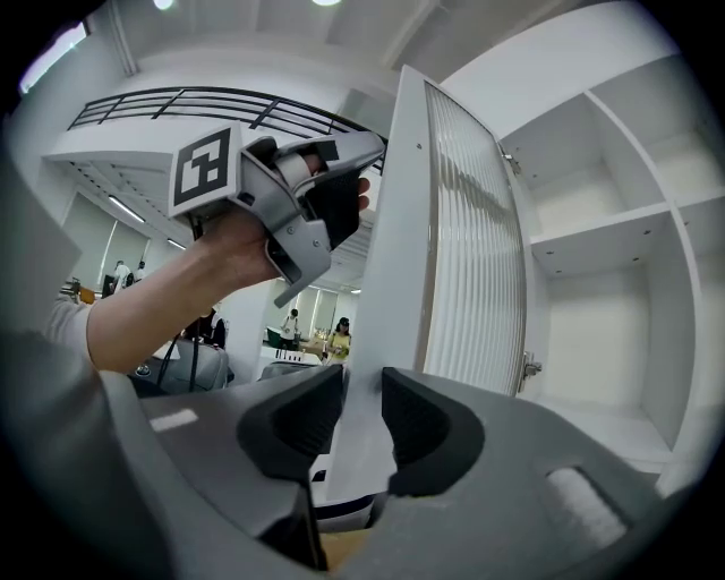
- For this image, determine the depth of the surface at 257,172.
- Somewhere near 9.0 centimetres.
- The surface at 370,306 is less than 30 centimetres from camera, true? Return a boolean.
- True
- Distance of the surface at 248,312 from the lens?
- 93.5 centimetres, roughly.
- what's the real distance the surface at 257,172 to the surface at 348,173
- The distance is about 7.7 centimetres.
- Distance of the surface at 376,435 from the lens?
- It's roughly 10.1 centimetres from the lens.
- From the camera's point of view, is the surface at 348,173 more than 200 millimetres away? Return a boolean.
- False
